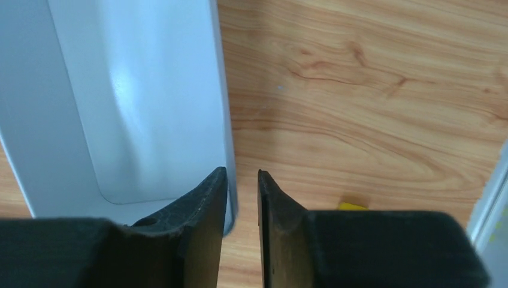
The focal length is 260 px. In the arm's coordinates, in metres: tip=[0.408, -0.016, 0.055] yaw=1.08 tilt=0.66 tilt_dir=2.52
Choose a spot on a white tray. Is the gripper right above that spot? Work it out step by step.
White tray: pixel (117, 137)
Spot straight below the gripper: (238, 155)
Error right in the picture ≈ -0.084 m
Error up in the picture ≈ 0.017 m
Picture right, in the arm's axes = (cos(yaw), sin(yaw)) = (cos(1.08), sin(1.08)) = (0.471, 0.882)
Picture up, in the arm's axes = (-sin(yaw), cos(yaw)) = (-0.882, 0.471)
Move = error right · picture right + error up · picture up = -0.084 · (0.471, 0.882) + 0.017 · (-0.882, 0.471) = (-0.055, -0.066) m
Goal = tip + move = (0.408, -0.016) + (-0.055, -0.066) = (0.353, -0.082) m
Distance to move = √((-0.055)² + (-0.066)²) = 0.086 m
Lined up (within 0.02 m)? 0.086 ≥ 0.02, so no
